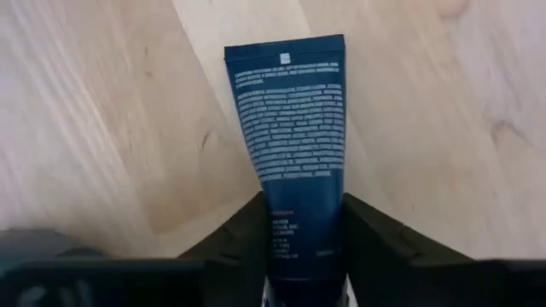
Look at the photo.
Input: Tell me which of the point at [32, 28] and the dark blue tube at [290, 111] sits nearer to the lens.
[A] the dark blue tube at [290, 111]
[B] the point at [32, 28]
Output: A
Input: Estimate the true distance between the point at [185, 67] and the dark blue tube at [290, 111].
[A] 10 cm
[B] 5 cm
Output: B
Input: Judging from the image, how far is the point at [238, 167] from the point at [62, 26]?
[A] 17 cm
[B] 6 cm
[C] 10 cm
Output: C
Input: Say the depth of the point at [185, 67].
[A] 11 cm
[B] 19 cm
Output: A
Input: Find the distance between the point at [146, 141] and the point at [32, 28].
[A] 7 cm
[B] 4 cm
Output: A
Input: Let me know the depth of the point at [62, 26].
[A] 8 cm
[B] 12 cm
Output: B
Input: Please report the distance between the lens and the point at [457, 66].
[A] 19 cm
[B] 35 cm
[C] 11 cm
Output: C
Input: What depth would a depth sensor at the camera report for the point at [498, 23]?
[A] 11 cm
[B] 7 cm
[C] 5 cm
[D] 16 cm
Output: A
